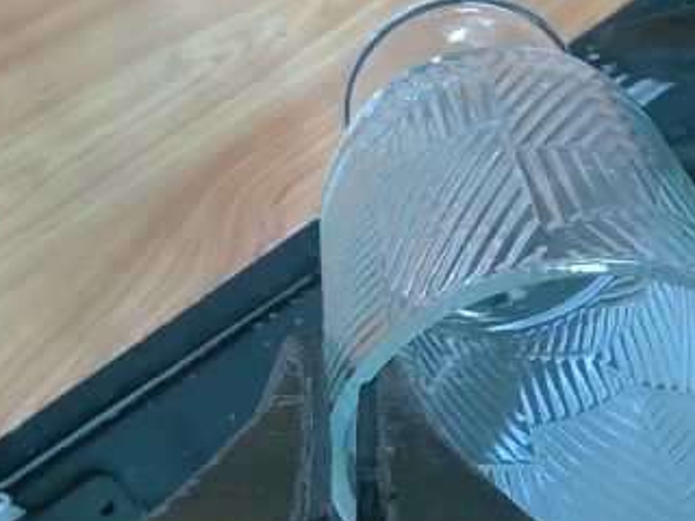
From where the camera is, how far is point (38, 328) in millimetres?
373

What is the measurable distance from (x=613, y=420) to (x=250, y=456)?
0.281 ft

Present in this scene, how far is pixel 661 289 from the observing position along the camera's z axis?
0.524 ft

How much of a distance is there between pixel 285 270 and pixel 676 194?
28.7 cm

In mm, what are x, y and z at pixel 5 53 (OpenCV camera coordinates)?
(-131, -79, 358)

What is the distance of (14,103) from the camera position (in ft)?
1.183

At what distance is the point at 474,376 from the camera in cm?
16.8

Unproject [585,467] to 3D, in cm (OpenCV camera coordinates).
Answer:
(4.0, 3.5, 15.9)

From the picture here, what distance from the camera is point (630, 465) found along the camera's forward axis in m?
0.157

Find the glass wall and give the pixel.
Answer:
(524, 261)

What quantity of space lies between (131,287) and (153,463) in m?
0.075

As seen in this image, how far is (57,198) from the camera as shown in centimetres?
37.1

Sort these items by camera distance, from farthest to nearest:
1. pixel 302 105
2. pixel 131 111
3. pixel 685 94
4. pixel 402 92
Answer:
pixel 685 94
pixel 302 105
pixel 131 111
pixel 402 92

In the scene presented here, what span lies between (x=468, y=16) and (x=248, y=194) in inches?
8.01

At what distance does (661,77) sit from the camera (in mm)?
178

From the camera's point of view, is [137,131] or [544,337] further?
[137,131]

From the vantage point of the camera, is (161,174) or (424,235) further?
(161,174)

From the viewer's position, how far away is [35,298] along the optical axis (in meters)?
0.372
